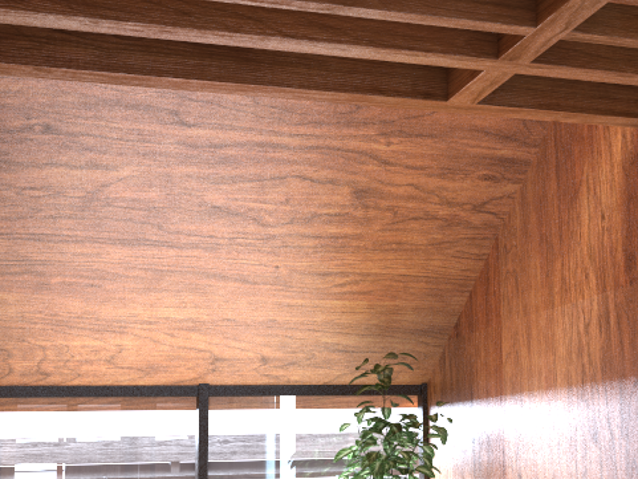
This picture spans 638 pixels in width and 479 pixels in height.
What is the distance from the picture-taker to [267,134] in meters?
4.74

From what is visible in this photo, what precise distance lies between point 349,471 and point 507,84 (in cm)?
252

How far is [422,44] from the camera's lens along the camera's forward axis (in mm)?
3319

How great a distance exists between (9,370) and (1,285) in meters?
0.62

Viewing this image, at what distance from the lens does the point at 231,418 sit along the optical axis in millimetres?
6003

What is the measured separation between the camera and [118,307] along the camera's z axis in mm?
5427

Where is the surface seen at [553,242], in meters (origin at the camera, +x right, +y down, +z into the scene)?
(0.97, 0.01, 4.82)

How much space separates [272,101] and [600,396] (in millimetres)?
1692

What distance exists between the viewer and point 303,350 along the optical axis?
5880 millimetres

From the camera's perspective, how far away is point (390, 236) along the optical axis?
5310 millimetres

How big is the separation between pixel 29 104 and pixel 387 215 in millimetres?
1592

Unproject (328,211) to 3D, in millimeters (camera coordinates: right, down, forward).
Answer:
(43, -121, 5127)

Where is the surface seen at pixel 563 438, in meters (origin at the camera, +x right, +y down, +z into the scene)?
(0.98, 0.80, 4.66)

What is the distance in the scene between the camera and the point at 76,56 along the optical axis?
3499 mm

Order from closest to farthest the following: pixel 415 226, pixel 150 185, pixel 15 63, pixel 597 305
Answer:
pixel 15 63 → pixel 597 305 → pixel 150 185 → pixel 415 226

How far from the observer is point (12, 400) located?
18.9 feet

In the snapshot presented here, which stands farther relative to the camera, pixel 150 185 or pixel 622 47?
pixel 150 185

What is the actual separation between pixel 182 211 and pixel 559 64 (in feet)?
6.81

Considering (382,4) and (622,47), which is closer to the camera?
(382,4)

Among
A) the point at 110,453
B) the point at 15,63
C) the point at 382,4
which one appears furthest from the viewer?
the point at 110,453

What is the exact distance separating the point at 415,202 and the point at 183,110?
3.76 ft

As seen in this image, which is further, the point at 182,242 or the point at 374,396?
the point at 374,396

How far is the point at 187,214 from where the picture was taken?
16.5 ft
